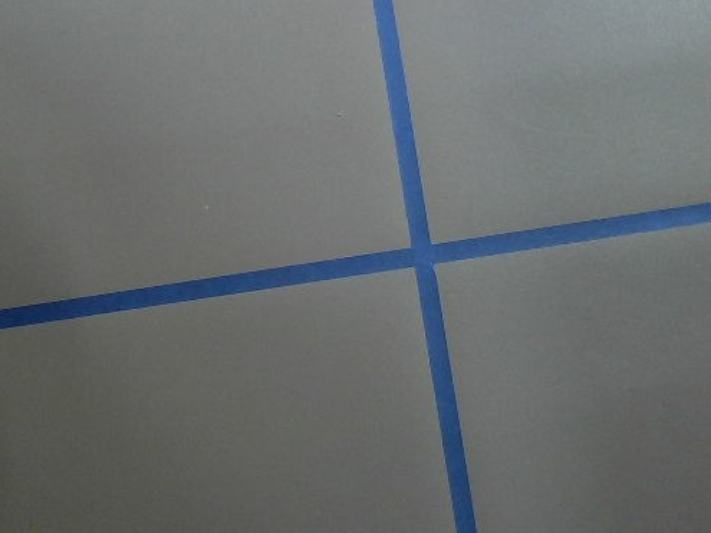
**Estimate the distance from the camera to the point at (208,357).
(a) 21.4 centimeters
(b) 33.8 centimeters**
b

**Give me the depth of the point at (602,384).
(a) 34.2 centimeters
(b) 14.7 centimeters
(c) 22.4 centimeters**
a

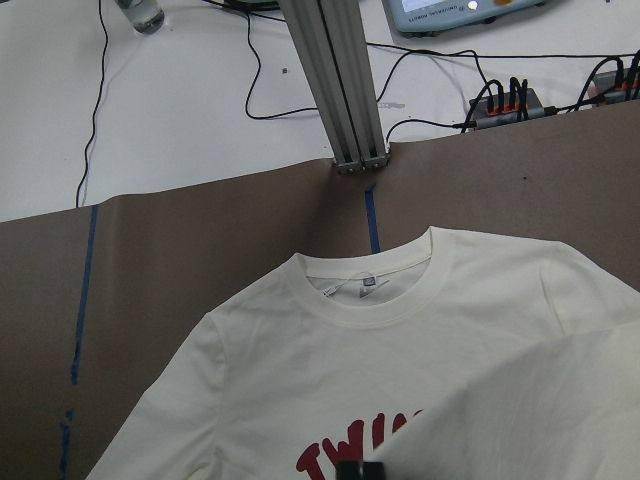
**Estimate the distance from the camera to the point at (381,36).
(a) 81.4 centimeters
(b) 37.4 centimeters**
a

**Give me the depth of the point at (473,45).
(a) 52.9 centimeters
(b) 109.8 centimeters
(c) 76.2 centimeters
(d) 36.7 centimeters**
c

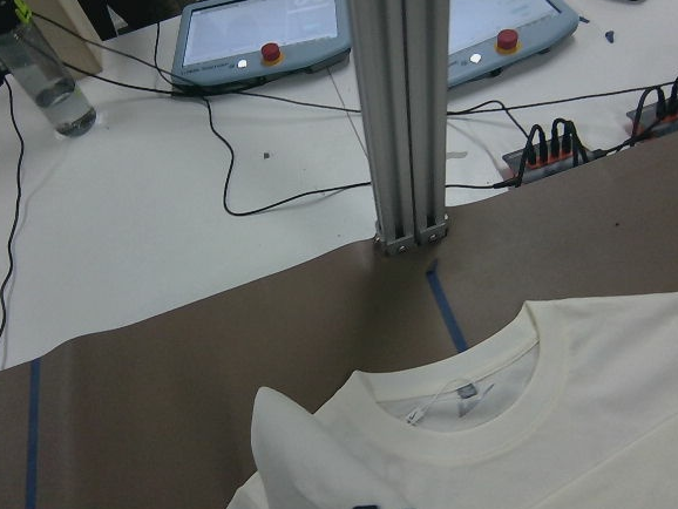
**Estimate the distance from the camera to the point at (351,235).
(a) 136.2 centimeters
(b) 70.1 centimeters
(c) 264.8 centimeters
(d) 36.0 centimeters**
b

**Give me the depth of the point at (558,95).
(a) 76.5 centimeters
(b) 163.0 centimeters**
a

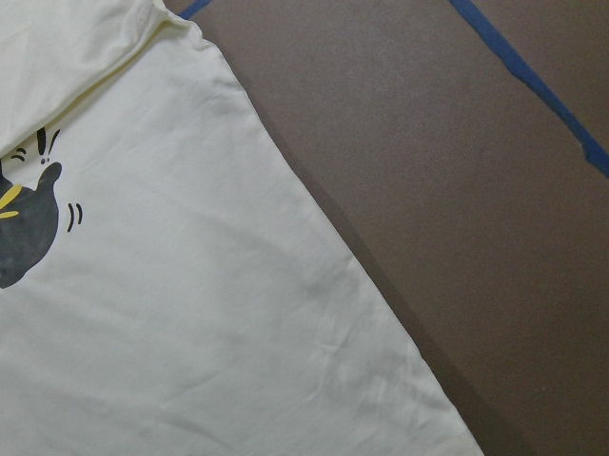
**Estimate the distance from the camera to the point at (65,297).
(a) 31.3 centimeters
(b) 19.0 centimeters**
a

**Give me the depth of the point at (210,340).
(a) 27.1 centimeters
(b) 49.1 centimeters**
a

